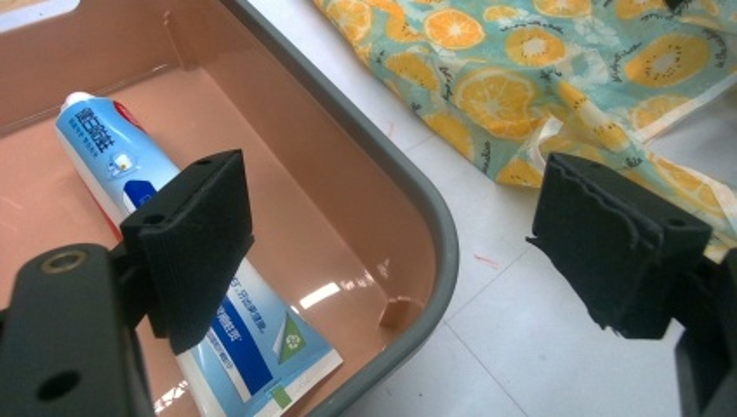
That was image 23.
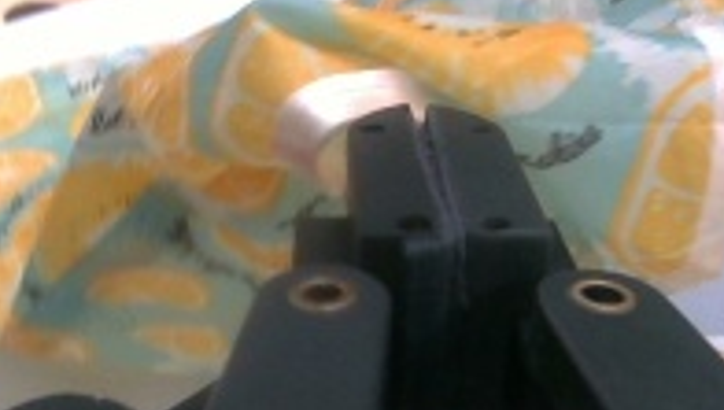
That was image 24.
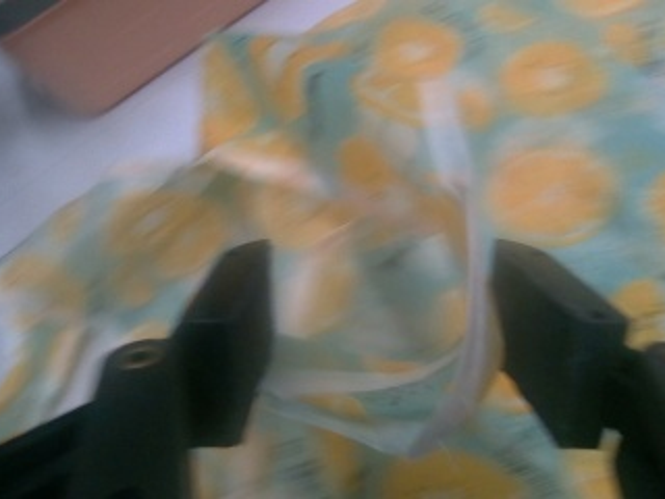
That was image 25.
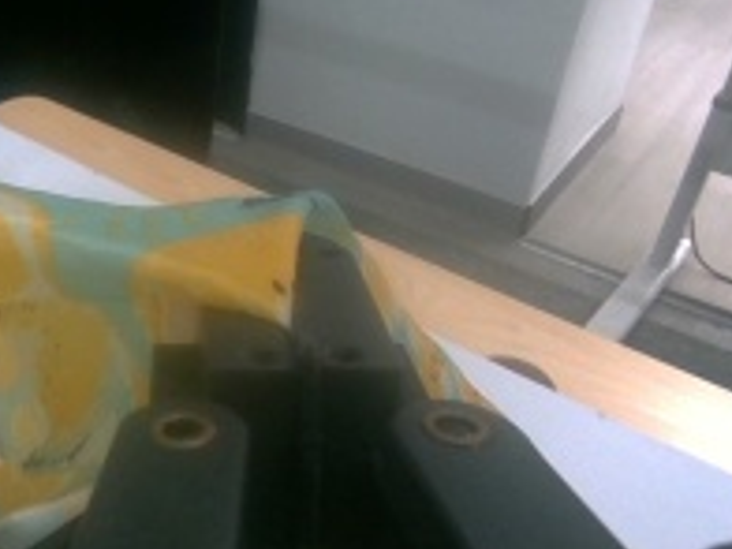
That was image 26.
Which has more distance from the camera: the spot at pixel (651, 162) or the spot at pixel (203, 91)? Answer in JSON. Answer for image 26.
{"result": "spot at pixel (651, 162)"}
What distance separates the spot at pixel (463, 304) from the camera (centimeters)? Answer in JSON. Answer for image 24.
{"result_cm": 9.0}
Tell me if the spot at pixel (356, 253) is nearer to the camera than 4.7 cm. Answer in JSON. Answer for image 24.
{"result": false}
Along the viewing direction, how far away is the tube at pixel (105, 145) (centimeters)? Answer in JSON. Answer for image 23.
{"result_cm": 17.6}
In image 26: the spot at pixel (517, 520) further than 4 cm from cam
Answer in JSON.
{"result": true}
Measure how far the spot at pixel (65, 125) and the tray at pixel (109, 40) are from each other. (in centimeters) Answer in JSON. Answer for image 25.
{"result_cm": 8.4}
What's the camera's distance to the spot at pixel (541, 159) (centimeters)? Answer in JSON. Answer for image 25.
{"result_cm": 19.7}
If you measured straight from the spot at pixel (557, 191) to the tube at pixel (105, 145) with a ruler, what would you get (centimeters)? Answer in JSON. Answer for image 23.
{"result_cm": 19.2}
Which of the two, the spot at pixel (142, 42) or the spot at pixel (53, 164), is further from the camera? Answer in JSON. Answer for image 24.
{"result": "spot at pixel (142, 42)"}
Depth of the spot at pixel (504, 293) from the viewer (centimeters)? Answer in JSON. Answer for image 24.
{"result_cm": 8.9}
